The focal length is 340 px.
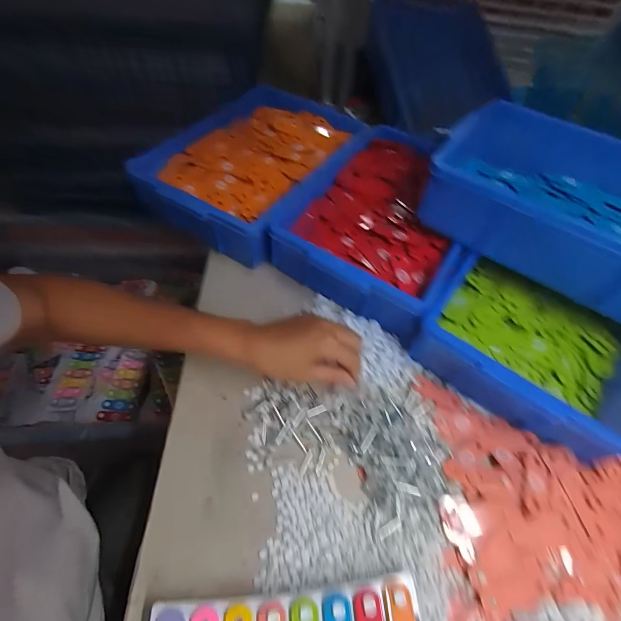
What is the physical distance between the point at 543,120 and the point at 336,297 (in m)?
0.386

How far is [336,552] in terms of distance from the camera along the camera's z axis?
0.342m

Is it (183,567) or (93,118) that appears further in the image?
(93,118)

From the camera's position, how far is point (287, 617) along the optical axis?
0.942 ft

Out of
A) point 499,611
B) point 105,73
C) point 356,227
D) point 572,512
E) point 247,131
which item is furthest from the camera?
point 105,73

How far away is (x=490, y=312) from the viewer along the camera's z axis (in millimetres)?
471

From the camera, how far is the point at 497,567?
0.334 meters

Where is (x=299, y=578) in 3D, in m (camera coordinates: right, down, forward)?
(-0.010, 0.256, 0.327)

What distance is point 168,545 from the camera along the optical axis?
13.10 inches

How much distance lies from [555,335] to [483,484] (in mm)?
229

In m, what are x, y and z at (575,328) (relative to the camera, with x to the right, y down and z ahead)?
(0.359, 0.024, 0.463)

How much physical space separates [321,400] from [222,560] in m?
0.191

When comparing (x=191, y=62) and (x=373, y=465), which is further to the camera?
(x=191, y=62)

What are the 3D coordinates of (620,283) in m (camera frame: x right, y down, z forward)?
(0.342, -0.030, 0.378)

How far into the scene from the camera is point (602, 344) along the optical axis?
45.0cm

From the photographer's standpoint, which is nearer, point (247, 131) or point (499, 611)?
point (499, 611)

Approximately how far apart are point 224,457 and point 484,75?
3.910 feet

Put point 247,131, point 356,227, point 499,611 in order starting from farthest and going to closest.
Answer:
point 247,131 → point 356,227 → point 499,611

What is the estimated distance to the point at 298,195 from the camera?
51.3 cm

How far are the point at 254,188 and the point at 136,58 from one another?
0.543 m

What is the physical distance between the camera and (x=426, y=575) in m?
0.333

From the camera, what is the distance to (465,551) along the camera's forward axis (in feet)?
1.126
